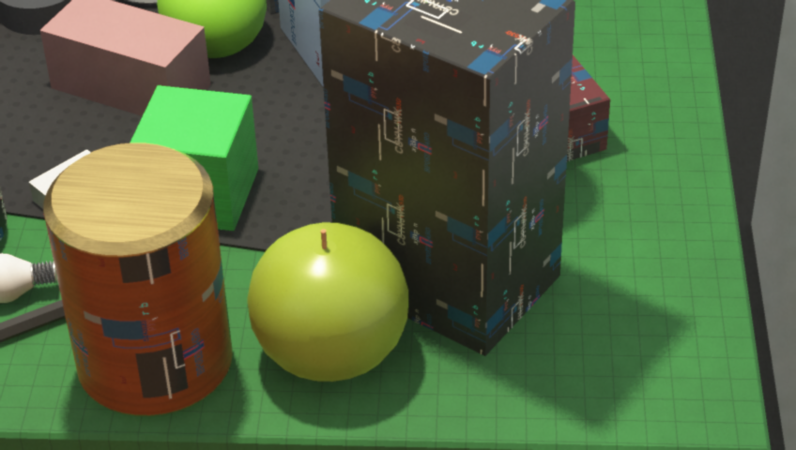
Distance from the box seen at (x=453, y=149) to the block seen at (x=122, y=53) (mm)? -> around 263 millimeters
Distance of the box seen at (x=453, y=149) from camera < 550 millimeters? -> no
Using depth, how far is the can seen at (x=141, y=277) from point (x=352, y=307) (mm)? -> around 97 millimeters
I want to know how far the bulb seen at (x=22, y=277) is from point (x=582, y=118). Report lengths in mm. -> around 300 millimeters
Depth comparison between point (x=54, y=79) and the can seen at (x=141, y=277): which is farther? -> point (x=54, y=79)
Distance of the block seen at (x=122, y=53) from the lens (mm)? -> around 958 millimeters
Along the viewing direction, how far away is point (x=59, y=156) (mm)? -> around 958 millimeters
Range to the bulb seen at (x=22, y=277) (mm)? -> around 866 millimeters
